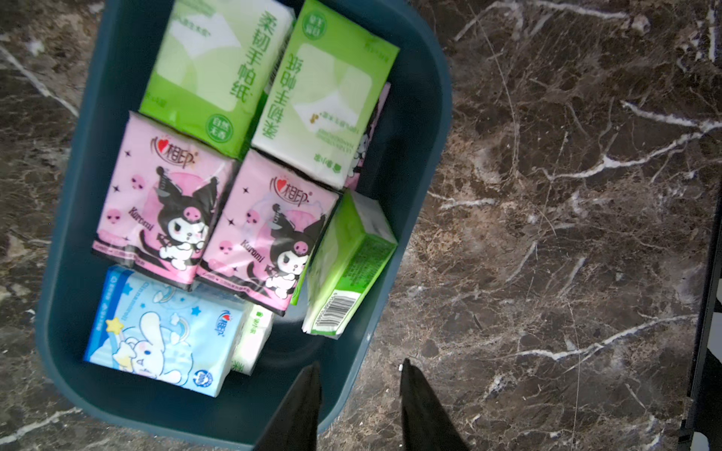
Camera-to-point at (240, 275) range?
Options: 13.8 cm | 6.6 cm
13.8 cm

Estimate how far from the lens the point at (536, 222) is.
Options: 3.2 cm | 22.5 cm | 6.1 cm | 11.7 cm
22.5 cm

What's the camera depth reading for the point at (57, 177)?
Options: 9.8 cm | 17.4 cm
17.4 cm

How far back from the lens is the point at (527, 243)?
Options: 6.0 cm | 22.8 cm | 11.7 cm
22.8 cm

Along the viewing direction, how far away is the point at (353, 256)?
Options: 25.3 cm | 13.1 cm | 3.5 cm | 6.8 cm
13.1 cm

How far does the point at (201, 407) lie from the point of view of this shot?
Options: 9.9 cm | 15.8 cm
15.8 cm

